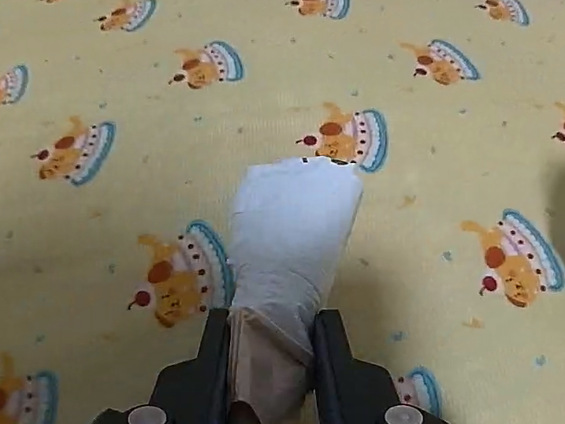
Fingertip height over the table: 0.017 m
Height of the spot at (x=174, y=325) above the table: 0.000 m
